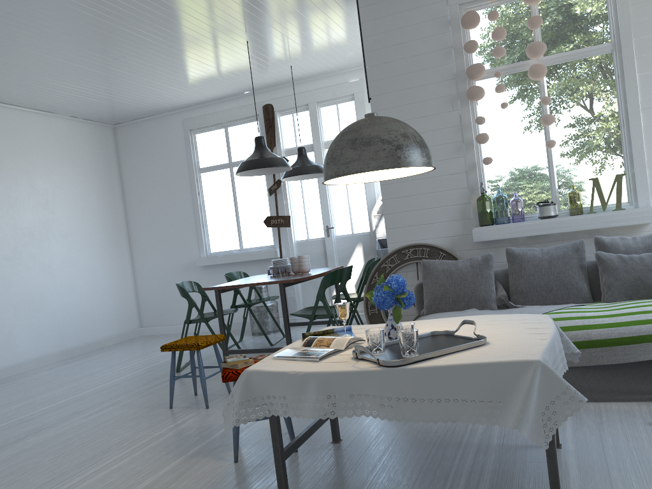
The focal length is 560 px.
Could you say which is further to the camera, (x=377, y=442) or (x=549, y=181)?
(x=549, y=181)

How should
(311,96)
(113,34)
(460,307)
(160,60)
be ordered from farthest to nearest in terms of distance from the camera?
(311,96)
(160,60)
(113,34)
(460,307)

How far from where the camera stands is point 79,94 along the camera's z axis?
7780 mm

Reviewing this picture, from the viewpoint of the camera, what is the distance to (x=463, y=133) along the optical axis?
17.5 ft

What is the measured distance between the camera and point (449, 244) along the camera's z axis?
215 inches

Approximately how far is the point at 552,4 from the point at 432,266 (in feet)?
8.48

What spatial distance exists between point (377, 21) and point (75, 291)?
19.7 feet

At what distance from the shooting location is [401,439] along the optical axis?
138 inches

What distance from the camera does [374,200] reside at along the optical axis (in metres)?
8.13

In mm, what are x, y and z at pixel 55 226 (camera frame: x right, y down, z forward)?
(-4018, -421, 8373)

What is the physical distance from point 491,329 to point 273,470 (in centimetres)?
148

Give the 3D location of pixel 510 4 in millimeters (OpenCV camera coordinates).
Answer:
(1690, -2298, 5176)

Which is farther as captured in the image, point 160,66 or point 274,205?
point 274,205

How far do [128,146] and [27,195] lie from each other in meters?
2.14

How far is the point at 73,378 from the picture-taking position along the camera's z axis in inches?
266

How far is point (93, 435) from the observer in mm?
4382

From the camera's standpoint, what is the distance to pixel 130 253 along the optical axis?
9.80m

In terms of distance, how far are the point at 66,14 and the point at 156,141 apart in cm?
418

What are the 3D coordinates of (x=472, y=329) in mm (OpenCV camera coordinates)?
(788, 403, 3044)

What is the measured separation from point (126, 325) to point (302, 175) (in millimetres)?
4167

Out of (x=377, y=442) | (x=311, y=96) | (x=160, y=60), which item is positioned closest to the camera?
(x=377, y=442)

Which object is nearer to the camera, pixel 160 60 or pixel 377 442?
pixel 377 442

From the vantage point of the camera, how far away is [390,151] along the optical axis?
8.85 feet
